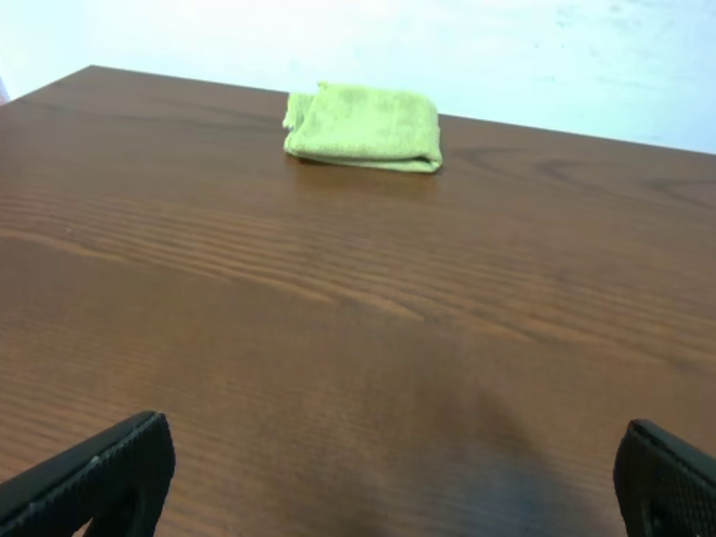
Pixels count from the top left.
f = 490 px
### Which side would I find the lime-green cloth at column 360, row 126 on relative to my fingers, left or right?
left

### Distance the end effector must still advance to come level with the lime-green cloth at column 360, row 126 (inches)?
16.4in

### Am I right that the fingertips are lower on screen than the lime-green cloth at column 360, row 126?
yes

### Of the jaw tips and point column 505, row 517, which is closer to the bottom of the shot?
point column 505, row 517

